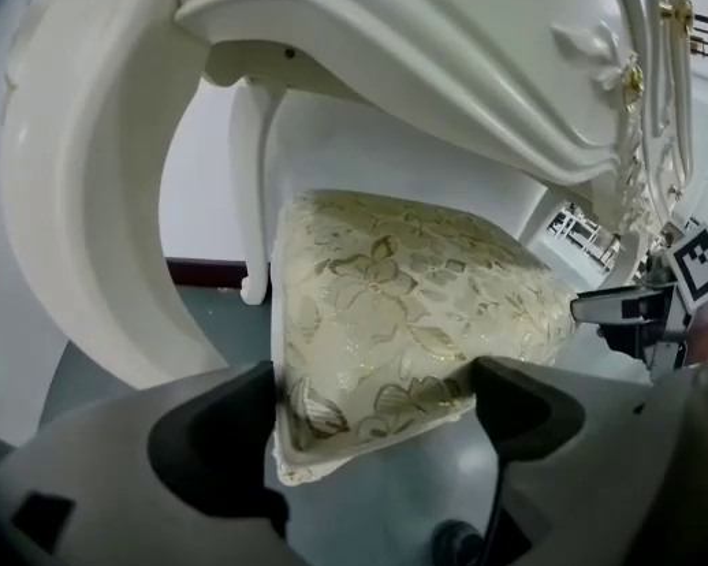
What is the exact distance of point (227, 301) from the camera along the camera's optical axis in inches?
22.82

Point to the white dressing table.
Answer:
(394, 28)

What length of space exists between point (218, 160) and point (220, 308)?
396 millimetres

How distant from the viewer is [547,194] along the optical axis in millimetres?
503

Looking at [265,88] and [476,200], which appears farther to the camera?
[476,200]

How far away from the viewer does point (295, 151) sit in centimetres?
39.1

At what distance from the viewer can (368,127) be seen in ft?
1.230

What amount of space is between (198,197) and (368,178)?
1.353 ft

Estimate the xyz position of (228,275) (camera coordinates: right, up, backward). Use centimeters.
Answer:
(-37.4, 1.7, -57.8)

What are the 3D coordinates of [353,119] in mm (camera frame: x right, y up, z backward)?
(-9, 342, -359)

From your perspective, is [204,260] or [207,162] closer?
[207,162]

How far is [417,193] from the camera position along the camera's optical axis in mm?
506

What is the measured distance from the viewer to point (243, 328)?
53.4cm

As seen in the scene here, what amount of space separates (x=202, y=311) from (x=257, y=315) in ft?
0.542

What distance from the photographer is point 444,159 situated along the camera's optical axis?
0.443m

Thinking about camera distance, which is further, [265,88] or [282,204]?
[282,204]

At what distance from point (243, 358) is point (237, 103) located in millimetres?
525

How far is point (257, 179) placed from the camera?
345 millimetres
